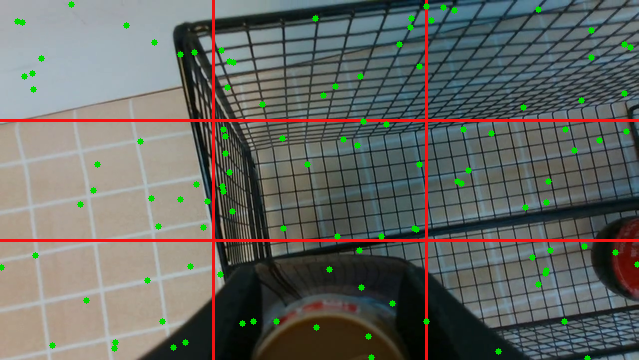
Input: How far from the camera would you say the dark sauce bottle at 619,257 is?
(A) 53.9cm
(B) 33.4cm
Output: B
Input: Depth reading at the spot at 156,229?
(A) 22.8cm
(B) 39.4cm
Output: B
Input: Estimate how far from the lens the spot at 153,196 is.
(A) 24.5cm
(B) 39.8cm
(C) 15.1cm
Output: B
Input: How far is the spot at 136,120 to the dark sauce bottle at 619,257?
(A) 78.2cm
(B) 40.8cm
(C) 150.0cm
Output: B
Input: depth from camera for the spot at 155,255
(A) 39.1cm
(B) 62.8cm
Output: A
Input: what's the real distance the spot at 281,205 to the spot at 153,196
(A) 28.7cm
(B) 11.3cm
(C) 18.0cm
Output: B
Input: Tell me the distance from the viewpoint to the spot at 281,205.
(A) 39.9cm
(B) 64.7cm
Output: A
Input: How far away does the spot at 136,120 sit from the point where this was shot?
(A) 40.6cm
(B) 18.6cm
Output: A
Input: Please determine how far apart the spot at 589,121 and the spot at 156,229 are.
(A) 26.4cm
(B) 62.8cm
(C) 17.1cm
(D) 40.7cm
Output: D
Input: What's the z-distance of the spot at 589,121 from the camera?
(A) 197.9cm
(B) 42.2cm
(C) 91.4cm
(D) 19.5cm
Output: B
